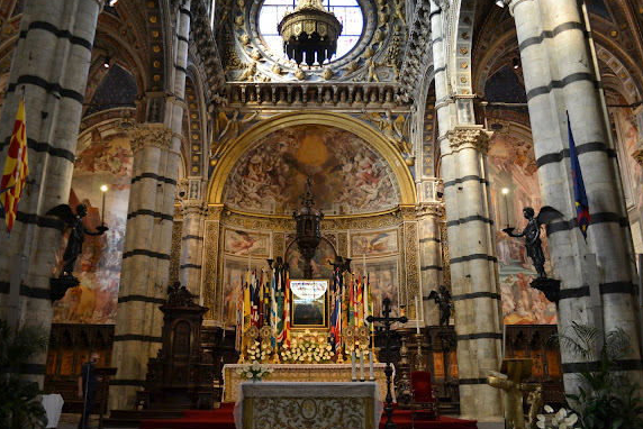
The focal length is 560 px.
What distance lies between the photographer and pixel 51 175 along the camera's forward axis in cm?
827

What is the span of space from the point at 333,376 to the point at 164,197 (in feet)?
20.6

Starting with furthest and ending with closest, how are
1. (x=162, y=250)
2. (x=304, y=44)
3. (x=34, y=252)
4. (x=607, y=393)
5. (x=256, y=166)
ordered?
(x=256, y=166), (x=304, y=44), (x=162, y=250), (x=34, y=252), (x=607, y=393)

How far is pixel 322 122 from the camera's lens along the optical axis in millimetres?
21754

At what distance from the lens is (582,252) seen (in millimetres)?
7785

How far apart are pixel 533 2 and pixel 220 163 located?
14.1m

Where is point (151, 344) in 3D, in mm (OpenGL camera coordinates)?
(-4032, -3073, -13124)

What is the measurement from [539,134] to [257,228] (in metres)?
14.7

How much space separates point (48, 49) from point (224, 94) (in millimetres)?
12914

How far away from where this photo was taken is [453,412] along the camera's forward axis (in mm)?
15182

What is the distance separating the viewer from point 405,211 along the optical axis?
21081 mm

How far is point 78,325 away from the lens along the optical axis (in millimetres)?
19472

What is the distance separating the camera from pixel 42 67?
8.42 metres

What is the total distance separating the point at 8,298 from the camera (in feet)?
24.5

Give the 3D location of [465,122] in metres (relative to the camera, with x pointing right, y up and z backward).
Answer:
(3.66, 2.32, -14.17)

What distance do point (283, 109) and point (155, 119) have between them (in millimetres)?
8209

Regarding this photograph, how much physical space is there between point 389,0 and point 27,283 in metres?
19.2

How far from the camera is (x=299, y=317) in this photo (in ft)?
62.9

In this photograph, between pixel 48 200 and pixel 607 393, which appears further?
pixel 48 200

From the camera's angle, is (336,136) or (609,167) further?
(336,136)

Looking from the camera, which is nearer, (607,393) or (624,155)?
(607,393)

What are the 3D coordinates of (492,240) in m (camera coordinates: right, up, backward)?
(4.13, -0.64, -13.45)

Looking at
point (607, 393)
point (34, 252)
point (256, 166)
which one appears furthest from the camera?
point (256, 166)
